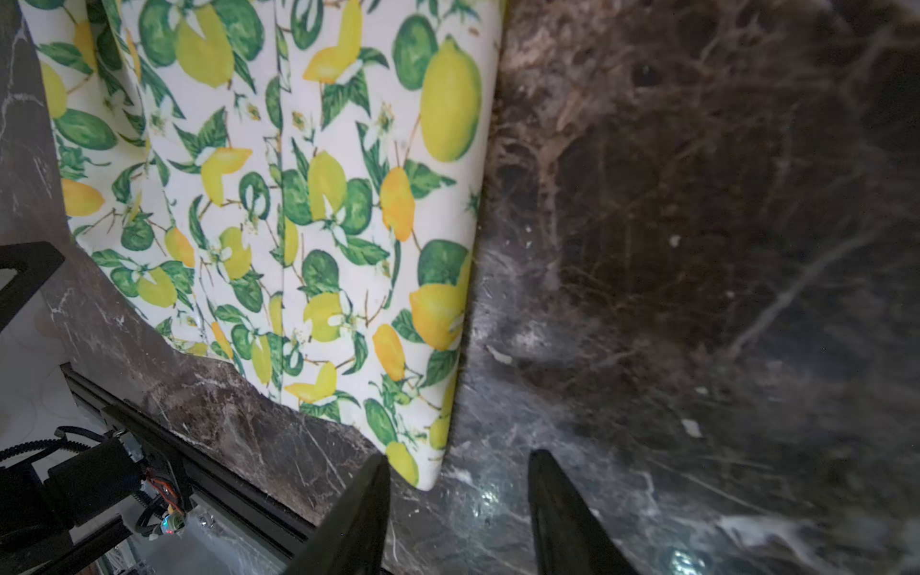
The arm's lateral step to align the jaws with the lemon cloth at (270, 136) is 0.079 metres left.
For the fingertips to be even with the lemon cloth at (270, 136), the arm must advance 0.081 metres.
